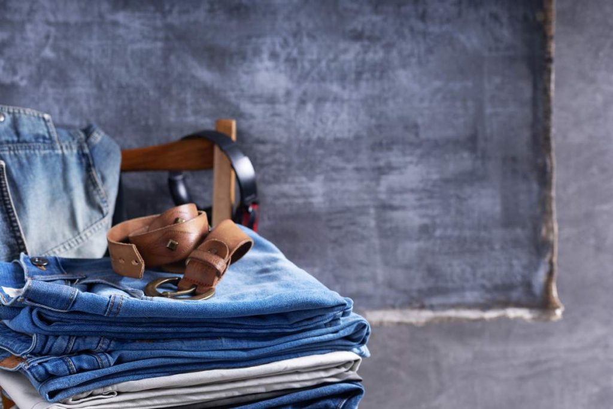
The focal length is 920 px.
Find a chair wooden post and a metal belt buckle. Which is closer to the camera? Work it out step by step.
Chair wooden post: at (223, 176), depth ≈ 127.1 cm
Metal belt buckle: at (176, 294), depth ≈ 89.0 cm
Compare the depths: 89.0 < 127.1
Answer: metal belt buckle
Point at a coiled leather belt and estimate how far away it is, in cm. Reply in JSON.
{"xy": [178, 250], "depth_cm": 95.1}
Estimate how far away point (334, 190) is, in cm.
140.7
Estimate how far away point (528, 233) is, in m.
1.454
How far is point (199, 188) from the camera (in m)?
1.387
